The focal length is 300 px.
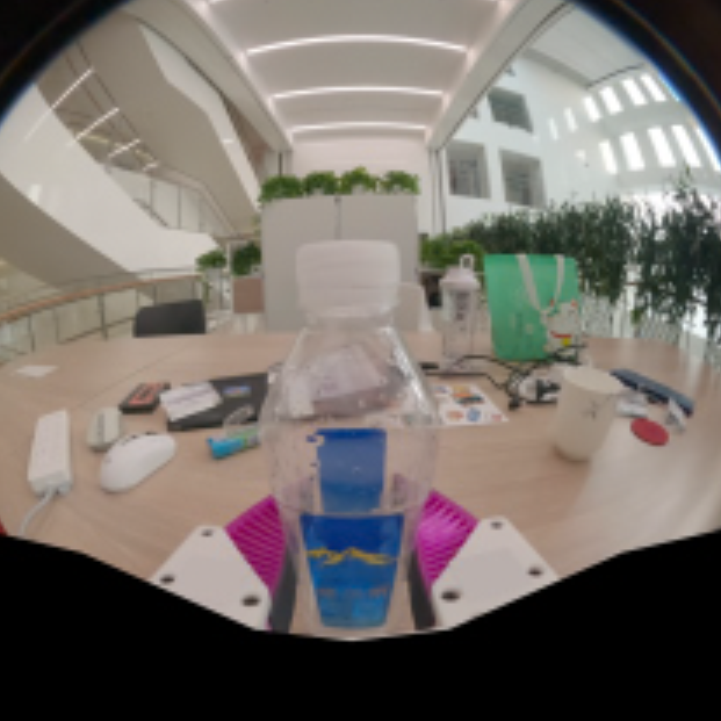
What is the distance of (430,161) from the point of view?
7.074 metres

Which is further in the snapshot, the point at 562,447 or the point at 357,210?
the point at 357,210

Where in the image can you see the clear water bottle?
(346, 447)

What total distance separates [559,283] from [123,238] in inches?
162.95

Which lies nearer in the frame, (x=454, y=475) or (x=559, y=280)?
(x=454, y=475)

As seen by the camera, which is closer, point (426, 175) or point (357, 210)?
point (357, 210)

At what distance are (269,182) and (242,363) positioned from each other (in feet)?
9.052

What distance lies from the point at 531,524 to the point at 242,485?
0.924ft

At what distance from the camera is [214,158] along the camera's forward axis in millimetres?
4579

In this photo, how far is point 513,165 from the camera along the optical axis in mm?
5391

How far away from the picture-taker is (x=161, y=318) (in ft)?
4.416

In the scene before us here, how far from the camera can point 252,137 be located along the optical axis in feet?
19.707

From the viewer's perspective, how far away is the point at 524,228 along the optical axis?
3450mm

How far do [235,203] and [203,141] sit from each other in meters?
2.028

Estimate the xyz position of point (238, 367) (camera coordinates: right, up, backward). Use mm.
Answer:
(-280, -15, -661)

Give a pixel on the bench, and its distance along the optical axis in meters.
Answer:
[172,499], 0.237 meters

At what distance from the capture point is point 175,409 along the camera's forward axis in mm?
398

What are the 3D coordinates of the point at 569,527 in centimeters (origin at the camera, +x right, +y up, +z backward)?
(18.9, -14.8, -18.9)

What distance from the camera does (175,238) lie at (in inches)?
152.45
